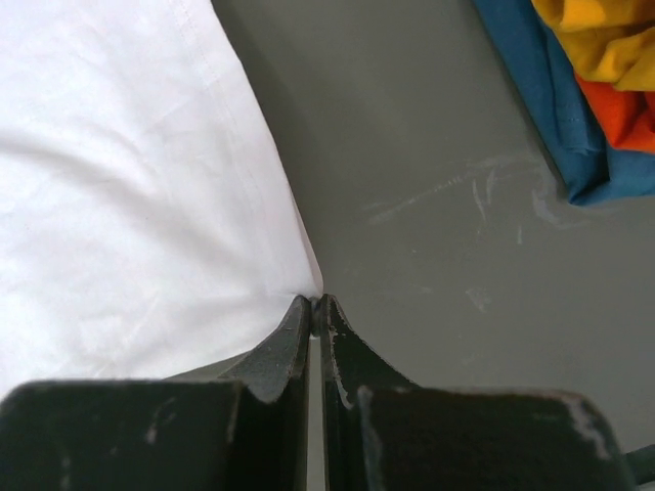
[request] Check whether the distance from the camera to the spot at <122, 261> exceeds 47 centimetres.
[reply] No.
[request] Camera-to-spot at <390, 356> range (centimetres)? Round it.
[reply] 23 centimetres.
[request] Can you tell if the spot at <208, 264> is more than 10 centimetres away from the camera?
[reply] Yes.
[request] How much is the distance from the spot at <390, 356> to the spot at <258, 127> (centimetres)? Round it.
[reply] 14 centimetres.
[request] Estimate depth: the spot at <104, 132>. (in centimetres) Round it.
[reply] 20 centimetres.
